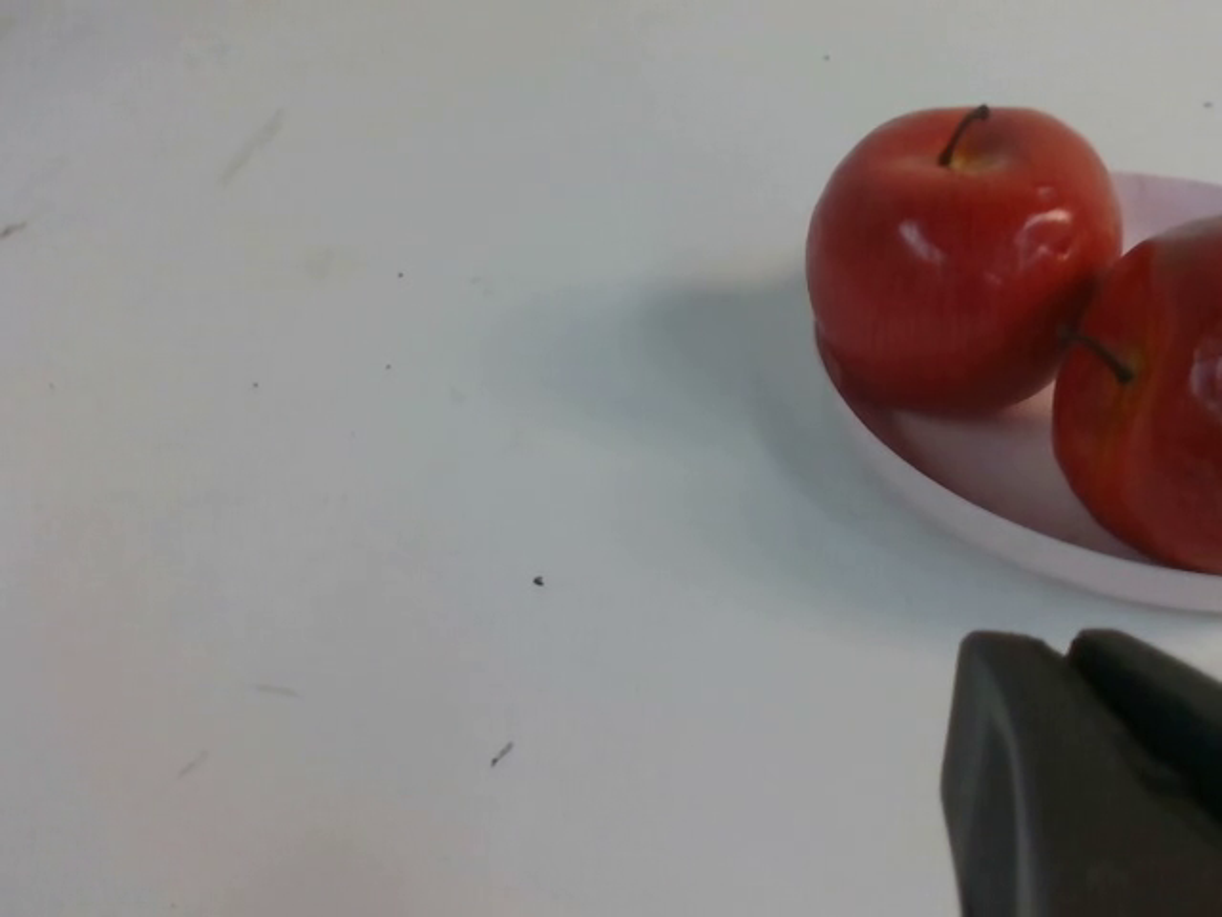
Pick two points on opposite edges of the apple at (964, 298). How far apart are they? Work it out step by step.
True size ≈ 7.8 cm
Opposite edges: (964, 109), (964, 411)
Size in the image = 411 - 109 = 302 px
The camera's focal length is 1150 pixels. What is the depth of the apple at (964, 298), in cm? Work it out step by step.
Depth = focal length * true size / size in the image = 1150 * 7.8 / 302 = 29.7 cm
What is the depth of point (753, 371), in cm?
35.5
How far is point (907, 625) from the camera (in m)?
0.278
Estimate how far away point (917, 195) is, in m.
0.285
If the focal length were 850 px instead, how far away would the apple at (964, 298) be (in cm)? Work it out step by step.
Depth = focal length * true size / size in the image = 850 * 7.8 / 302 = 22.0 cm
